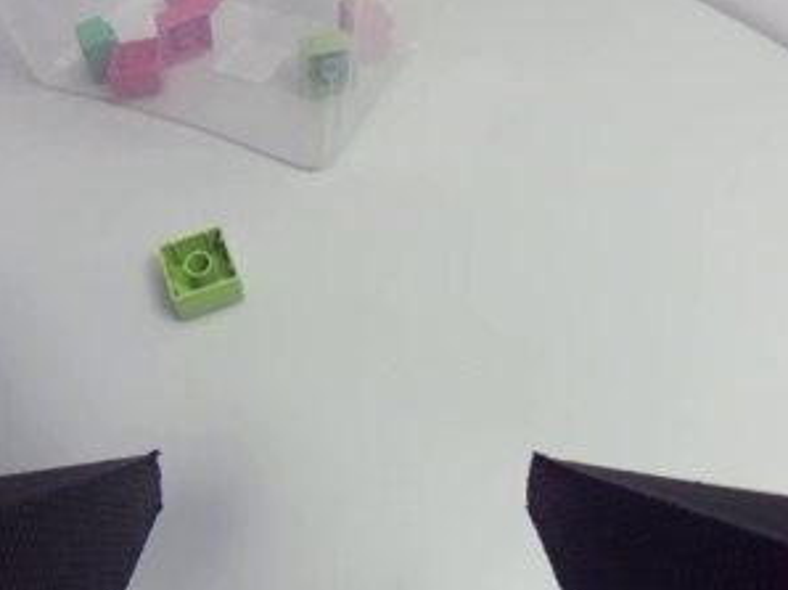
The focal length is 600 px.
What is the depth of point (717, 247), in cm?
30.9
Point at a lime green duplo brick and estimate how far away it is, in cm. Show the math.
Position in the image: (197, 263)
Edges: (168, 284), (231, 263)
Span in the image = √((231 - 168)² + (284 - 263)²) = 66 px
Real span ≈ 3.1 cm
Depth = focal length · real span / span in the image = 600 · 3.1 / 66 = 28.2 cm
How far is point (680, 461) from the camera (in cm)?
24.8
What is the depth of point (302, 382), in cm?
26.3
